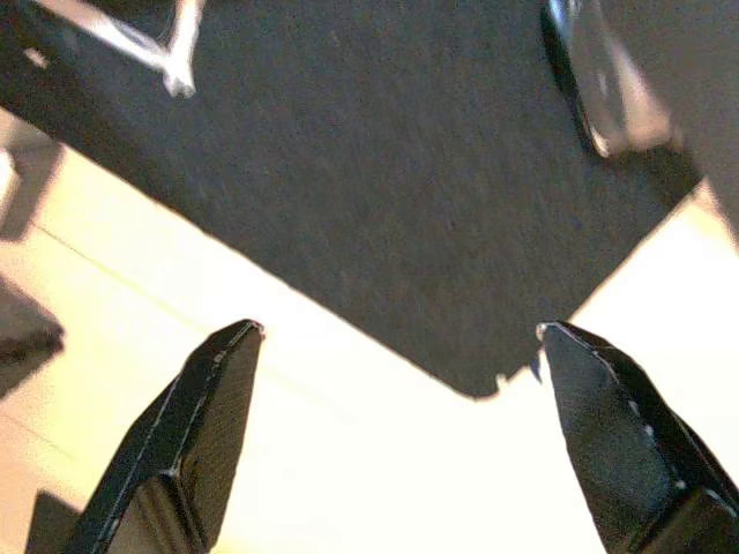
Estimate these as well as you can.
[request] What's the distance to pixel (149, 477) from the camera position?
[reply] Roughly 6.4cm.
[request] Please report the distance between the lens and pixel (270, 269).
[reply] Its depth is about 44.1cm.
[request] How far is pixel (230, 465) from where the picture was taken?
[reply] I'd say 8.6cm.
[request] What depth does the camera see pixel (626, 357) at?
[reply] Pixel (626, 357) sits about 8.5cm away.
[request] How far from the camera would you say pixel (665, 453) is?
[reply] That's 6.7cm.
